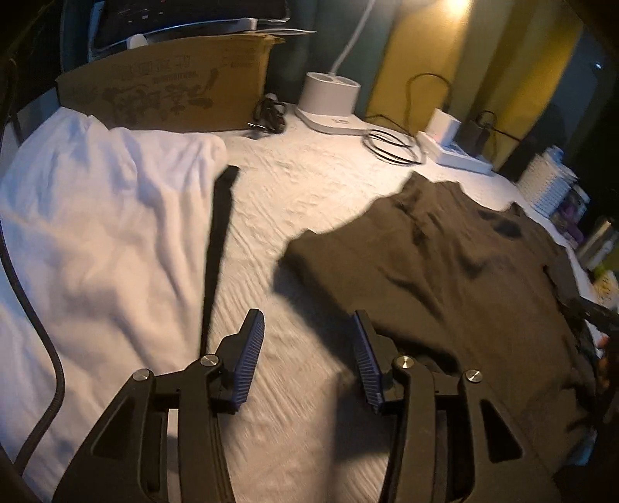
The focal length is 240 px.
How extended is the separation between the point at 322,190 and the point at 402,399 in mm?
198

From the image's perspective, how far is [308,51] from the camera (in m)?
0.271

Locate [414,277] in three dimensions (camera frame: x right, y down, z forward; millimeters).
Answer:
(82, 17, 169)

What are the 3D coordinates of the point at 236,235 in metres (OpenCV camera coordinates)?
(-0.054, -0.015, 0.174)

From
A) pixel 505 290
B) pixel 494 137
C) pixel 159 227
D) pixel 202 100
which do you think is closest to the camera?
pixel 159 227

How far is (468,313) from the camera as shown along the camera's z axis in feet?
0.542

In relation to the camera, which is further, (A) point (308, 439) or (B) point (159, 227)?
(B) point (159, 227)

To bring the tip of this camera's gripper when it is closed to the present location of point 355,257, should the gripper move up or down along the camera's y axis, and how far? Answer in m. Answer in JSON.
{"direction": "up", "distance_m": 0.033}

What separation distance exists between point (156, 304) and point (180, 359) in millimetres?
33

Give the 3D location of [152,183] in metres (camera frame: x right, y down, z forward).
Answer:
(-0.117, -0.054, 0.145)

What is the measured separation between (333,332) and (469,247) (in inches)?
6.76

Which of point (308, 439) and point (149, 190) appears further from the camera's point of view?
point (149, 190)

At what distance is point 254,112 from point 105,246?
22.4 centimetres

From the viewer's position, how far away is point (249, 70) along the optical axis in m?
0.206

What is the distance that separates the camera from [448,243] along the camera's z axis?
7.42 inches

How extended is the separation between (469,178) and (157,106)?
493 millimetres

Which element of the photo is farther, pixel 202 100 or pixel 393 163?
pixel 393 163

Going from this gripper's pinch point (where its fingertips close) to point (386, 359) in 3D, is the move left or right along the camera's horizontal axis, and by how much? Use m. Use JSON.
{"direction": "right", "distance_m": 0.029}

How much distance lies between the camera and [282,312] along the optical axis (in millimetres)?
147

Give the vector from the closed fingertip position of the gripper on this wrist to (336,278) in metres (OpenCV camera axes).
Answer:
(0.018, -0.021, 0.015)

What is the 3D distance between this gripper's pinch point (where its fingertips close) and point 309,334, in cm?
1.8

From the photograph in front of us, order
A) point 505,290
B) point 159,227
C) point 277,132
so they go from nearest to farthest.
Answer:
point 159,227, point 505,290, point 277,132

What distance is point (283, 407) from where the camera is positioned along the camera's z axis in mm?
112

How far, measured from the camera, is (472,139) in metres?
0.331

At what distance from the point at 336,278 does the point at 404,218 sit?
109 mm

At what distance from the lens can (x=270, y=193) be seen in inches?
8.24

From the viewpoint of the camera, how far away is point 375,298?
5.73 inches
